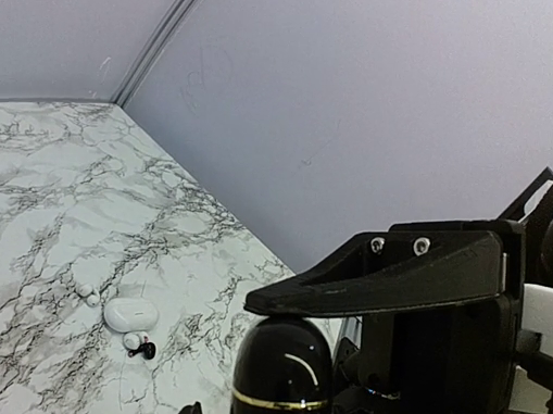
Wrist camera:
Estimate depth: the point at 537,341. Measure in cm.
Roughly 11.0 centimetres.

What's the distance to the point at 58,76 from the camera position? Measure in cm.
The camera is 60.2 centimetres from the point at 58,76.

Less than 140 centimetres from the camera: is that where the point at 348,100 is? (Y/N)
Y

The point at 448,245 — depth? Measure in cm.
11.0 centimetres, roughly.

